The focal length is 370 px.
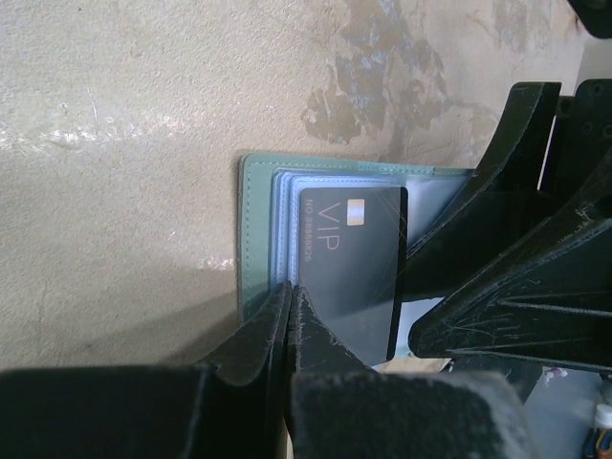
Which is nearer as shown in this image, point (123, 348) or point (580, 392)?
point (123, 348)

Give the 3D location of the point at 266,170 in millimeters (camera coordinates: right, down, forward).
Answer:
(-17, -23, 140)

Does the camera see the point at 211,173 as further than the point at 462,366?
No

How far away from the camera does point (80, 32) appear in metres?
0.10

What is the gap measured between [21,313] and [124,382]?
90 mm

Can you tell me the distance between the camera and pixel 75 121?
103 millimetres

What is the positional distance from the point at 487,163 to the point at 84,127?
16.3 centimetres

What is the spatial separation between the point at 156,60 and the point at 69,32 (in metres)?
0.02

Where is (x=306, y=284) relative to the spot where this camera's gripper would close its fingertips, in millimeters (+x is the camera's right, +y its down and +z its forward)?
(6, -3, 3)

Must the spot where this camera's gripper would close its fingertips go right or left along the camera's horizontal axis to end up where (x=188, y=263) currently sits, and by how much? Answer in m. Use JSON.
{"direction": "left", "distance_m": 0.035}

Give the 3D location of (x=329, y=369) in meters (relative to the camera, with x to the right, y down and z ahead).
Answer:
(0.003, 0.027, 0.073)

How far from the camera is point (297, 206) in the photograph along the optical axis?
14.3cm

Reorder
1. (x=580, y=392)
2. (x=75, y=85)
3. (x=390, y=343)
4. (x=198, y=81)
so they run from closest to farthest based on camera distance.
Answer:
(x=75, y=85)
(x=198, y=81)
(x=390, y=343)
(x=580, y=392)

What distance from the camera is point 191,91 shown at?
0.12 metres

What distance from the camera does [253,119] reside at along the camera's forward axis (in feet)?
0.47

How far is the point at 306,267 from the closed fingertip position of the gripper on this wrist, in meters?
0.01

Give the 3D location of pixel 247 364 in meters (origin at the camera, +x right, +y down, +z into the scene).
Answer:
(-0.013, 0.027, 0.075)

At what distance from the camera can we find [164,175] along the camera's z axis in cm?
12.1

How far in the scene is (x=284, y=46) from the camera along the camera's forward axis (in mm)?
149

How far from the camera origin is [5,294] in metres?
0.10

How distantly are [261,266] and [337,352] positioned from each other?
6.8cm

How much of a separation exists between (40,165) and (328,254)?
0.328ft

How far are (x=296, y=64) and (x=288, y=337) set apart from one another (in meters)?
0.11

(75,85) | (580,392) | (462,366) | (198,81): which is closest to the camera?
(75,85)

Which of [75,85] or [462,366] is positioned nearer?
[75,85]

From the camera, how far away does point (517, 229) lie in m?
0.17

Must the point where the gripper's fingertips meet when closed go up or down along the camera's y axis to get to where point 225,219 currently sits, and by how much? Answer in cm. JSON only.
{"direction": "up", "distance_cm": 2.9}
